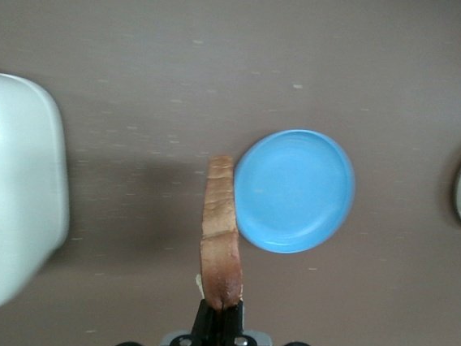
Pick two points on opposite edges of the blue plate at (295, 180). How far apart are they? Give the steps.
True size ~ 19.6 cm
Edges: (294, 130), (294, 252)
Size in pixels = 252 - 130 = 122 px
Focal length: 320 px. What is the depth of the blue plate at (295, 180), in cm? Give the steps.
Distance from the camera = focal length * true size / size in pixels = 320 * 19.6 / 122 = 51.4 cm
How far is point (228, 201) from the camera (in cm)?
18.2
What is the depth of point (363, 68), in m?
0.482
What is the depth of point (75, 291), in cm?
47.0
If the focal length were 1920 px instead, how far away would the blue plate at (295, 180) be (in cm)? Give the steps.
Distance from the camera = focal length * true size / size in pixels = 1920 * 19.6 / 122 = 308.5 cm
